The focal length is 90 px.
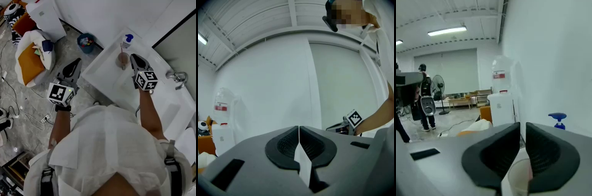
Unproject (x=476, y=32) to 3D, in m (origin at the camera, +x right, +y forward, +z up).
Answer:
(-0.797, 2.997, 2.336)

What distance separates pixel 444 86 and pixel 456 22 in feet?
7.66

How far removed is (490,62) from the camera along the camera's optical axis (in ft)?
12.49

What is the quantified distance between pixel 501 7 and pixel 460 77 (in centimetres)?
326.6

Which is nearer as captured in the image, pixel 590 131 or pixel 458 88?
pixel 590 131

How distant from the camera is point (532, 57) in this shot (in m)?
0.65

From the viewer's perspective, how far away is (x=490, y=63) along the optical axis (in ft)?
12.51

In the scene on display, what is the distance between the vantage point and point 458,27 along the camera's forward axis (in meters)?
2.15

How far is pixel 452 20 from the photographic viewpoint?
79.63 inches

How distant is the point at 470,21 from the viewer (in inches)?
91.52

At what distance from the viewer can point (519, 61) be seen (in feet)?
3.41

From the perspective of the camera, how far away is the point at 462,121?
9.058 feet

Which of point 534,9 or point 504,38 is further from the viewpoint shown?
point 504,38

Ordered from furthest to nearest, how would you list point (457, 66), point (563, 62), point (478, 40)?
point (457, 66), point (478, 40), point (563, 62)

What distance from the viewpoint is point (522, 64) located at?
3.047ft

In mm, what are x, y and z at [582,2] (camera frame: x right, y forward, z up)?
(271, 111, 317)

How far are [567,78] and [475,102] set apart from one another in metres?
3.96

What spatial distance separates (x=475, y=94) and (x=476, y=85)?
1.316 feet

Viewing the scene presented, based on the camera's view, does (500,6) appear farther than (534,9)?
Yes

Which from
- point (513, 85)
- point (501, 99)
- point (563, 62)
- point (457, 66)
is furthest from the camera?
point (457, 66)

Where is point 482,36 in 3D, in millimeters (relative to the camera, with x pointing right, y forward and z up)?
(-584, 3371, 2431)

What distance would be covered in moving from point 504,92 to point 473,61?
3.24 meters

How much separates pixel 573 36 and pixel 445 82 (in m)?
4.81
